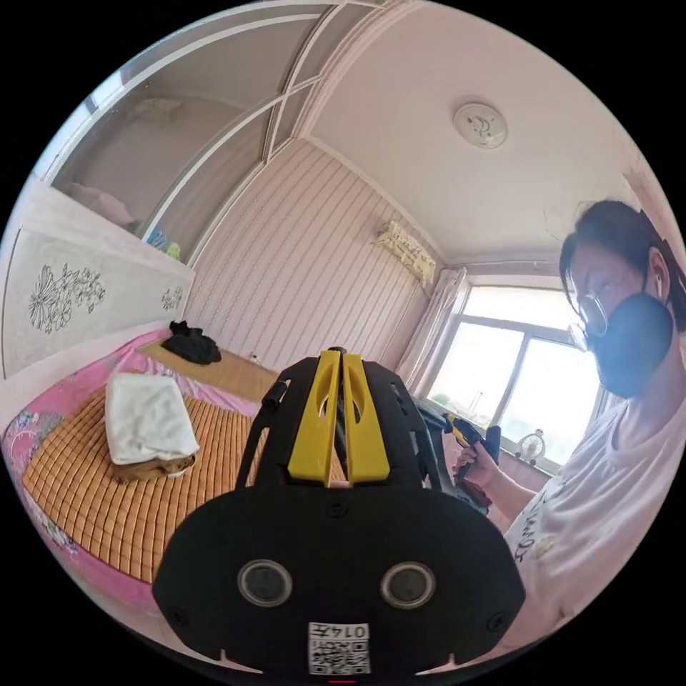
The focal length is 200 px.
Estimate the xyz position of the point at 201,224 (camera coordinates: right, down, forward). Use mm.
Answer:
(-1745, -1525, 1764)

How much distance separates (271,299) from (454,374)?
10.036 ft

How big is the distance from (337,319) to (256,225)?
1726 mm

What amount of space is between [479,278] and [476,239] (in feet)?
2.42

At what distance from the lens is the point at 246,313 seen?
2374mm

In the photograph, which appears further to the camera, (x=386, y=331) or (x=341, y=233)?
(x=386, y=331)

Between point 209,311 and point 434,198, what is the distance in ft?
11.53

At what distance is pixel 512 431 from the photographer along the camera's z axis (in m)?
2.02

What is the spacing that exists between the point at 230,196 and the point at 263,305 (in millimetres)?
1503

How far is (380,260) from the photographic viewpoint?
299.5 cm

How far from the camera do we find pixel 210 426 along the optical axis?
105.7 centimetres

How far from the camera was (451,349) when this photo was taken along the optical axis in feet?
10.82

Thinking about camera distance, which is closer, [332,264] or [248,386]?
[248,386]

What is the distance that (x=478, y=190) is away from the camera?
1743 mm

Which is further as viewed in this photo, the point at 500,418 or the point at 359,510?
the point at 500,418

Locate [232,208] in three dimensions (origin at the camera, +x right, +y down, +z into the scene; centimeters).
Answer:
(-144.9, -181.8, 195.2)

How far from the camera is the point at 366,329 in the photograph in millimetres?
3121

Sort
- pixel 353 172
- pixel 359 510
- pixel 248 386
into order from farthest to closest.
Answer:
pixel 353 172
pixel 248 386
pixel 359 510

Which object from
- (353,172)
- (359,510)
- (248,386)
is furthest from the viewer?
(353,172)

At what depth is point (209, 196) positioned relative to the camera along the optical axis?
66.68 inches

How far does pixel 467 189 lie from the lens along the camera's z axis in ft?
6.02

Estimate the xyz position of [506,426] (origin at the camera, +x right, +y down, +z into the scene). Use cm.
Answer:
(220.7, 103.3, 212.3)

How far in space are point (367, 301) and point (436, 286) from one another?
1.53 m
